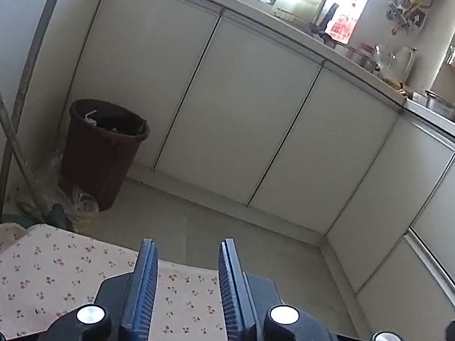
If a marble started at the dark bin @ (x=105, y=136) and rolled straight toward the right edge of the photo, would it cross the photo's centre line?
=> Yes.
Which way should the dark bin @ (x=105, y=136) slide to get closer to the centre of the photo, left or right?
=> Right.
